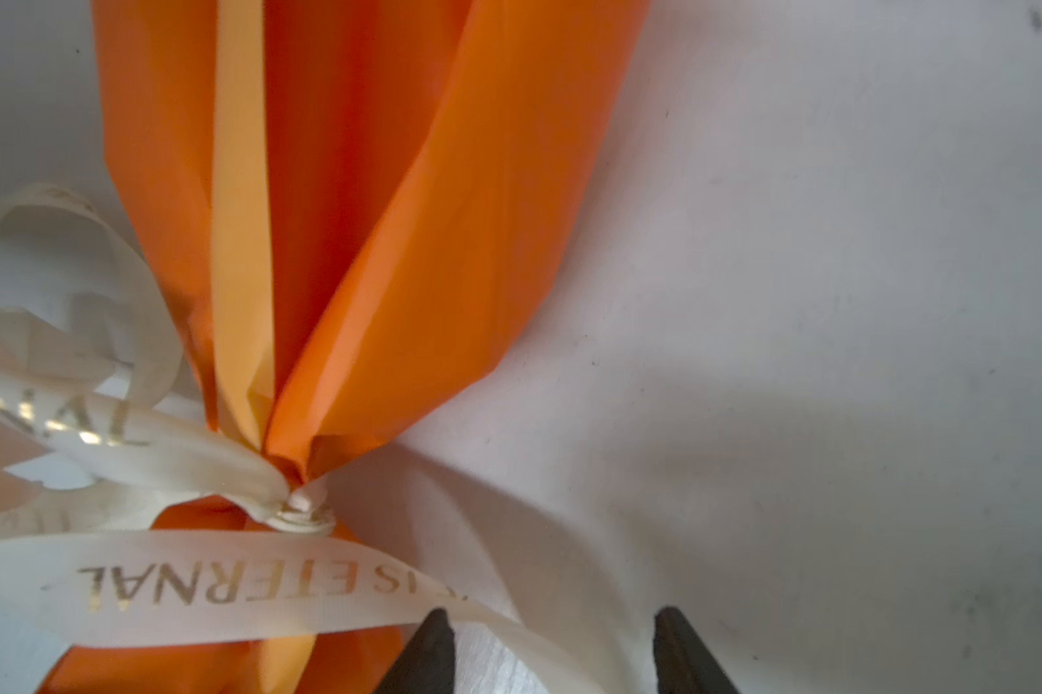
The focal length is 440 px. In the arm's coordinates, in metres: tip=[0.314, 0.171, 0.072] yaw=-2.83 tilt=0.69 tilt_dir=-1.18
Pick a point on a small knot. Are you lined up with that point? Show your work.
Small knot: pixel (305, 514)
Spot straight below the gripper: (558, 578)
Gap right in the image ≈ -0.070 m
Gap up in the image ≈ 0.021 m
Image right, in the arm's axes = (cos(yaw), sin(yaw)) = (cos(-2.83), sin(-2.83)) = (-0.952, -0.307)
Image up, in the arm's axes = (-sin(yaw), cos(yaw)) = (0.307, -0.952)
Move = gap right * image right + gap up * image up = -0.070 * (-0.952, -0.307) + 0.021 * (0.307, -0.952) = (0.073, 0.001) m
Target = tip + move = (0.314, 0.171) + (0.073, 0.001) = (0.387, 0.172) m
Distance to move = sqrt(0.073^2 + 0.001^2) = 0.073 m
Lined up (within 0.02 m)? 0.073 >= 0.02, so no
